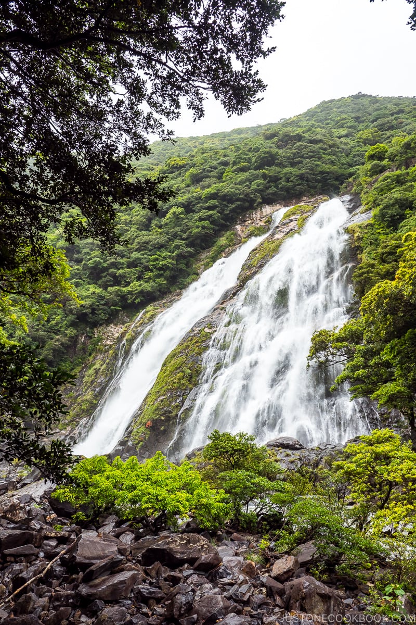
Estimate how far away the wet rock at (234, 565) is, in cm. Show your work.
Edges: (222, 564), (243, 564)
Real size: about 28.8 cm
Size in pixels = 243 - 222 = 21 px
Focal length: about 330 px
Distance = focal length * real size / size in pixels = 330 * 28.8 / 21 = 452.6 cm
